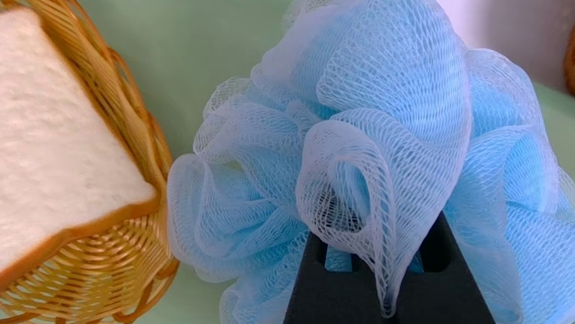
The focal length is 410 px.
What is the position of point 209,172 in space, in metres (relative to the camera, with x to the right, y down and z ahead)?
(-0.021, 0.003, 0.113)

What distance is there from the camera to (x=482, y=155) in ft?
0.324

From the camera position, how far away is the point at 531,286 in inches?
3.90

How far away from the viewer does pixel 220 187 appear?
0.371 ft

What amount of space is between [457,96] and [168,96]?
18.9 cm

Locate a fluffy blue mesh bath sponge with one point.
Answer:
[379, 91]

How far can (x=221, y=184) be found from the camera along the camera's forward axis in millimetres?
113

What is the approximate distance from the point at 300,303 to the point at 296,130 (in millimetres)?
47

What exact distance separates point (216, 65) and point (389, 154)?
0.591 ft

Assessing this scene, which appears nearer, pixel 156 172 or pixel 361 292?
pixel 361 292

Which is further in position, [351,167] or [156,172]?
[156,172]

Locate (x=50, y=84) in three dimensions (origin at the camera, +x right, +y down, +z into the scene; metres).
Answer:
(-0.104, -0.034, 0.191)

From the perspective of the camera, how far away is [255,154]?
0.354 feet

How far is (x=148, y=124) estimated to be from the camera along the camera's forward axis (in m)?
0.188

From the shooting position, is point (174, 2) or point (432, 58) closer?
point (432, 58)

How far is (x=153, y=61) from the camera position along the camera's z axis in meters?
0.242

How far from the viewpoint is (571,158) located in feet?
0.736
